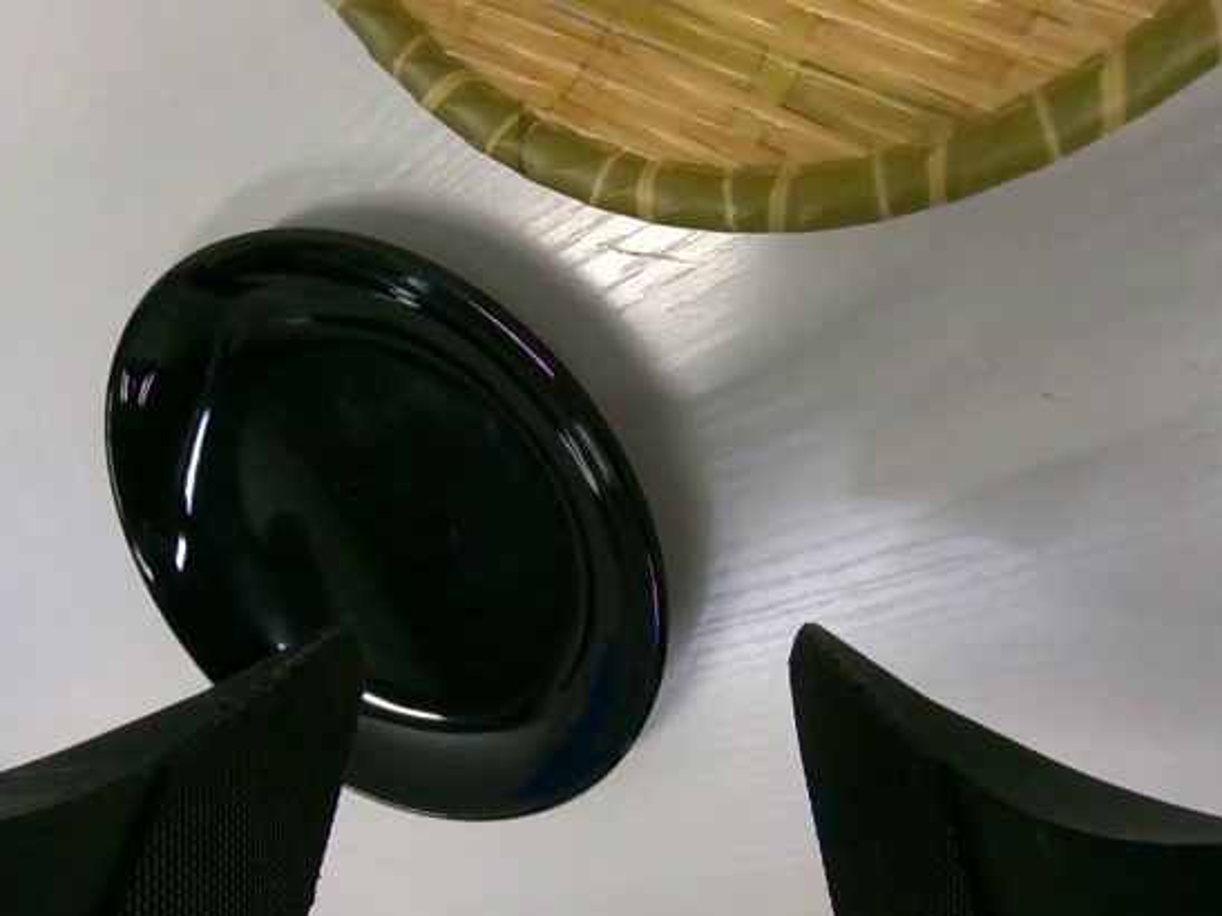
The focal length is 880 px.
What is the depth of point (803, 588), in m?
0.179
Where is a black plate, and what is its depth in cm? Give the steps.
Location: (345, 436)
Edge pixels: (133, 320), (645, 717)
Size in pixels = √((645 - 133)² + (717 - 320)²) = 648 px
Real size ≈ 14.5 cm
Depth = focal length × real size / size in pixels = 880 × 14.5 / 648 = 19.7 cm
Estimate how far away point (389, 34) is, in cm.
14.1
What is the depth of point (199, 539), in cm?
23.1
